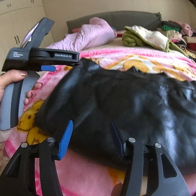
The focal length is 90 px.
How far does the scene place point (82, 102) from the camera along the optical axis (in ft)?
0.60

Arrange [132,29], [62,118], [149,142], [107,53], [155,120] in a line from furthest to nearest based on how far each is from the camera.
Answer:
[132,29]
[107,53]
[62,118]
[155,120]
[149,142]

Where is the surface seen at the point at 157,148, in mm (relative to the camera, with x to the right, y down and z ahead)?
(52, 42, 58)

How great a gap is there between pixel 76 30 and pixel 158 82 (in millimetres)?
2171

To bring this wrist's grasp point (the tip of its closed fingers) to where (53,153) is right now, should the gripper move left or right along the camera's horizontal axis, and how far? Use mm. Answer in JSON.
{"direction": "left", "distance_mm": 24}

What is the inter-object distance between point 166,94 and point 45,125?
0.872 ft

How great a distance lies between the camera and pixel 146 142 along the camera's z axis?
0.353 ft

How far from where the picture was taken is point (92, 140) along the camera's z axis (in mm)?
128

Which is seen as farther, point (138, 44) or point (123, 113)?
point (138, 44)

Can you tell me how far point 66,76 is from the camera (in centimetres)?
22.7

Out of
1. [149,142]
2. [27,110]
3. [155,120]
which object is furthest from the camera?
[27,110]

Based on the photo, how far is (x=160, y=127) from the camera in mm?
115

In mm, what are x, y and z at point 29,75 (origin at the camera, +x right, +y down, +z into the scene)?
(-122, -42, 127)

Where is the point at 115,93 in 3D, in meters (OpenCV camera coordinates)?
(0.035, -0.010, 0.184)

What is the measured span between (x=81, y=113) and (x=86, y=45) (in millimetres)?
873

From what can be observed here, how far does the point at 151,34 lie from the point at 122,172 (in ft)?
3.45

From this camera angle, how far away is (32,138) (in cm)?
16.9

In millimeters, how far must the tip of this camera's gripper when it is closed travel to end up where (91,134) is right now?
19

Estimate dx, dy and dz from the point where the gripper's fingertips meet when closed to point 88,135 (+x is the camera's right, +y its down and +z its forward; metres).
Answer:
(-0.006, 0.020, 0.006)

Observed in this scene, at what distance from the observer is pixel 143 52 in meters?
0.53

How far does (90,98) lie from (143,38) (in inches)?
32.96

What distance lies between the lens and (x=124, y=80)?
0.21 m

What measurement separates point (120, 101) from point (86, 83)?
0.10 meters

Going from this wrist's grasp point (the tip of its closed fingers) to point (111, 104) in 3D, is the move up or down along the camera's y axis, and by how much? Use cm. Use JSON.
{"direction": "up", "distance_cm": 2.6}

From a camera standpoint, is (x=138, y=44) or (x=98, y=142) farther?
(x=138, y=44)

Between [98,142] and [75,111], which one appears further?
[75,111]

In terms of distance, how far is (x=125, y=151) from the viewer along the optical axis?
0.06 m
